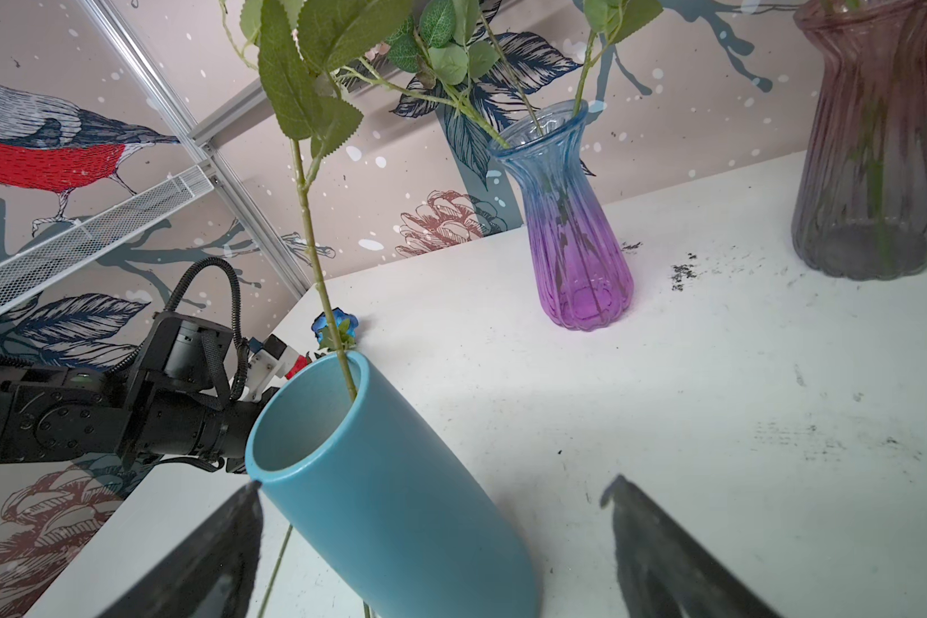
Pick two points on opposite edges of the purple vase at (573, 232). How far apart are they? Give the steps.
Real span ~ 21.3 cm
Edge pixels: (540, 133), (604, 325)
Apparent span = sqrt((604 - 540)**2 + (325 - 133)**2) = 202 px
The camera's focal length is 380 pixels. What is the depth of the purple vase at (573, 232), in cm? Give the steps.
Distance from the camera = focal length * real span / apparent span = 380 * 21.3 / 202 = 40.1 cm
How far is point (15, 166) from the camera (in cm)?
62.8
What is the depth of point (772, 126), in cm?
52.6
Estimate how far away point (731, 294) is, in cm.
39.0
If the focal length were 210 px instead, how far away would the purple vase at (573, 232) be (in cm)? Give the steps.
Distance from the camera = focal length * real span / apparent span = 210 * 21.3 / 202 = 22.1 cm
